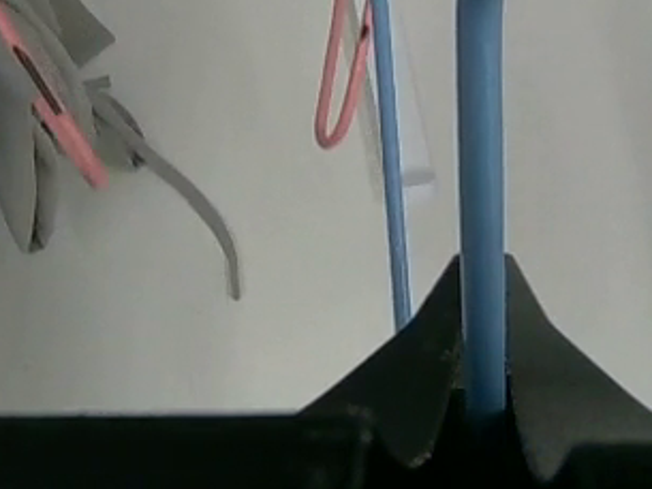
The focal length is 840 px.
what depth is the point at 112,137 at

21 in

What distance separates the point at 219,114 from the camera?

21 in

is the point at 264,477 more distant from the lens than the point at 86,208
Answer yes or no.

No

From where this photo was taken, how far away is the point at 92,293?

20 in

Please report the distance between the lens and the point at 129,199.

21 in

